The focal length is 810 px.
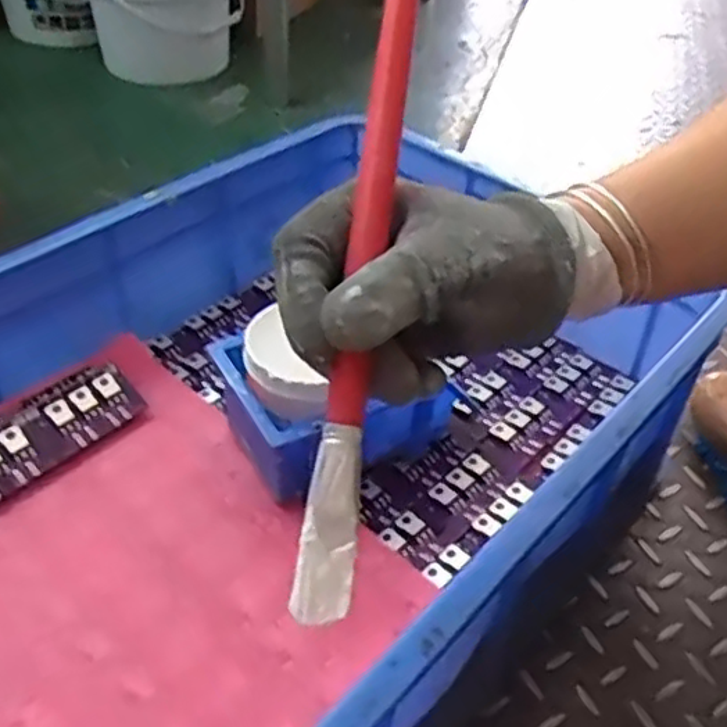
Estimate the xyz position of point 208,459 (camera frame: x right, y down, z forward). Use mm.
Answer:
(-116, 72, 618)

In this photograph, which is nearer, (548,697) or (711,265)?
(711,265)

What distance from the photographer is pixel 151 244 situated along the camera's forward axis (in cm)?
67.9

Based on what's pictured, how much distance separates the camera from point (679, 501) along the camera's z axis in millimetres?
705

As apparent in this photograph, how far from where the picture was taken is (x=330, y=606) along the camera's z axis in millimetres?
271

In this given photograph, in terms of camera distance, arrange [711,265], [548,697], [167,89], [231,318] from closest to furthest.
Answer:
[711,265] < [548,697] < [231,318] < [167,89]

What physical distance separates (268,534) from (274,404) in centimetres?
9.4

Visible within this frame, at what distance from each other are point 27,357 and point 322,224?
41.8cm

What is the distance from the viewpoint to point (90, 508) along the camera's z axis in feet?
1.909

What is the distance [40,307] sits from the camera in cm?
62.3

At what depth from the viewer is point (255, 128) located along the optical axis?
1.236 meters

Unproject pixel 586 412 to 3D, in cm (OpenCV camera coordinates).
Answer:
(18.4, 4.0, 67.3)

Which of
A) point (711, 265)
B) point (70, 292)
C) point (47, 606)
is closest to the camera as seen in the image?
point (711, 265)

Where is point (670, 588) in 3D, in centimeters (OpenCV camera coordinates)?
(24.1, 17.6, 64.5)

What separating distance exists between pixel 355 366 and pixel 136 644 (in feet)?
1.028

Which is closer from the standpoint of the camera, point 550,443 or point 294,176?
point 550,443

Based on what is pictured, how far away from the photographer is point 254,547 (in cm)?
56.6

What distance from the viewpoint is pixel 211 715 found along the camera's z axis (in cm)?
48.0

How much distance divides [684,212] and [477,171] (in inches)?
14.99

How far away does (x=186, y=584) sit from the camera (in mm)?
539

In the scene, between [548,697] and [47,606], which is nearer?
[47,606]

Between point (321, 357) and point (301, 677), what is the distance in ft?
0.972

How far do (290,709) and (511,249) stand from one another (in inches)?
12.86
